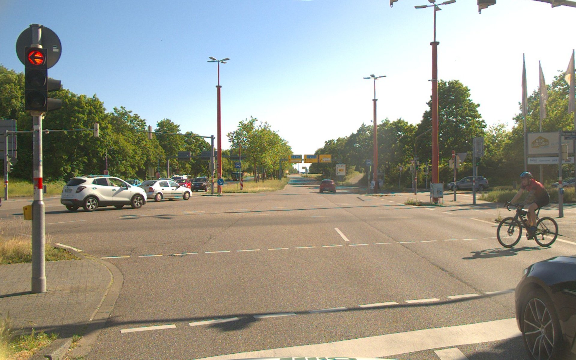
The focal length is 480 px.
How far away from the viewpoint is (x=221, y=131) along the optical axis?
47925mm

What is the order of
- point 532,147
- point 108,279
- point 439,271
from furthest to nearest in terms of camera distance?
point 532,147, point 439,271, point 108,279

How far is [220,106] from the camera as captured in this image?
4795cm

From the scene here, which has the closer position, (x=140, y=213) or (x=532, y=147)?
(x=140, y=213)

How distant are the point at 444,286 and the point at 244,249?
490 centimetres

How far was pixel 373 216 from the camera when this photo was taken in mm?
19790

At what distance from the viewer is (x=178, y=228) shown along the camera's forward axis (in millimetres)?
15134

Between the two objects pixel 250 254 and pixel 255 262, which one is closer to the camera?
pixel 255 262

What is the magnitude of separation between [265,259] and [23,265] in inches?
175

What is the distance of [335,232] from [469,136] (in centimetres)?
5361

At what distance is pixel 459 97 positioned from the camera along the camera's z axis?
64.7 m

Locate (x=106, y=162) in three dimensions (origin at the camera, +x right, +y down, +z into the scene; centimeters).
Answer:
(-2811, -211, 7296)

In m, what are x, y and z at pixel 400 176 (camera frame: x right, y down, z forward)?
(17.41, -0.03, 77.95)

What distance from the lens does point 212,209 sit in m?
24.3

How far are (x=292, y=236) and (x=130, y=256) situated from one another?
4.71 meters

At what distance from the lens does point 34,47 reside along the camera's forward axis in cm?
640

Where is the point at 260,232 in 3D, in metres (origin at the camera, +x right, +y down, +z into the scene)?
(-0.95, 1.52, 14.10)

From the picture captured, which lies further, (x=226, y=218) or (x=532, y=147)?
(x=532, y=147)

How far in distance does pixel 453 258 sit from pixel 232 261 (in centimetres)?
443

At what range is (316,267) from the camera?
8.77m

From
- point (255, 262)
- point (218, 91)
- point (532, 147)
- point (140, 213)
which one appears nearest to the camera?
point (255, 262)

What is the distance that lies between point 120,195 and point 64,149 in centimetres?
4302

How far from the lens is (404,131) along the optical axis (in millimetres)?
73177
